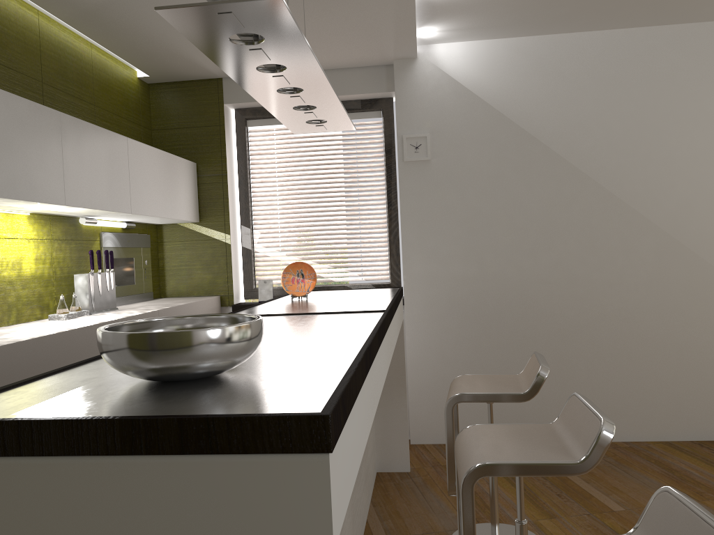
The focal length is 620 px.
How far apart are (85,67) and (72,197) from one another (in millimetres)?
1208

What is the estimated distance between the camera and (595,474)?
3.59m

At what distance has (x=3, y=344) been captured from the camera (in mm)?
2211

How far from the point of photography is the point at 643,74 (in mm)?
4078

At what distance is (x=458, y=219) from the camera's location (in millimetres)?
4236

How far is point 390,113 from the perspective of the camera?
14.9ft

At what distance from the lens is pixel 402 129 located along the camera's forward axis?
4.26 meters

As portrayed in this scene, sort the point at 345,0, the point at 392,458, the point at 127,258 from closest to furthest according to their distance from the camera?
1. the point at 345,0
2. the point at 392,458
3. the point at 127,258

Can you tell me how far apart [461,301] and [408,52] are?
67.5 inches

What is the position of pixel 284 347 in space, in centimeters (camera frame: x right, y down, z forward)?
(-18, 20, 151)

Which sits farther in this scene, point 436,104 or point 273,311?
point 436,104

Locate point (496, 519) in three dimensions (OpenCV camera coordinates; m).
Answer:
(0.63, 1.13, 2.78)

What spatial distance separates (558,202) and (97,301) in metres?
2.95

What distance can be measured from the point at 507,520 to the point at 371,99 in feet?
9.73

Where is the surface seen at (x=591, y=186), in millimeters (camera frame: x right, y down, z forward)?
(1568, -543, 4132)

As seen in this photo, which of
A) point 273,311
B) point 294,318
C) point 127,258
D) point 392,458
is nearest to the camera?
point 294,318

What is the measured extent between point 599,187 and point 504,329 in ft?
3.75

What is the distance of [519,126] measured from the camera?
4.17 metres

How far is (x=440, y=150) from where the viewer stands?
4235 millimetres

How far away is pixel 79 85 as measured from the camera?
3613 millimetres

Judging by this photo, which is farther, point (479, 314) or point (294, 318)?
point (479, 314)

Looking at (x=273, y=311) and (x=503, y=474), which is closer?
(x=503, y=474)

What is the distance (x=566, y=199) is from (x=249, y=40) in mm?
2851
